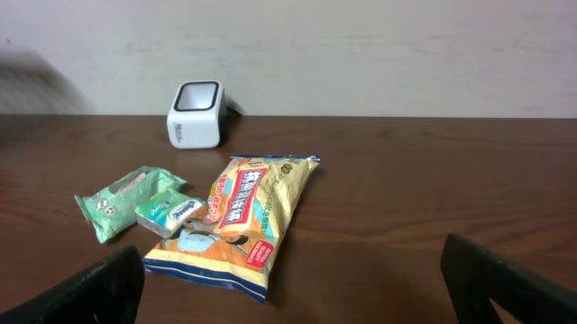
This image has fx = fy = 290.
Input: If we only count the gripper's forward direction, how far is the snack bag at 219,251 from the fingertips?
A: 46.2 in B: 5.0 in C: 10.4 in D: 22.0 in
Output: B
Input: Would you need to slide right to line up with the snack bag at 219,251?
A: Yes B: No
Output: B
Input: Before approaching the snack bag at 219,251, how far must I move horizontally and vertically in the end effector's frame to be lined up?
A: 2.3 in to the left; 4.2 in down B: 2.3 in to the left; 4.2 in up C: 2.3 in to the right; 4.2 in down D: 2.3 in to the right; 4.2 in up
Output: A
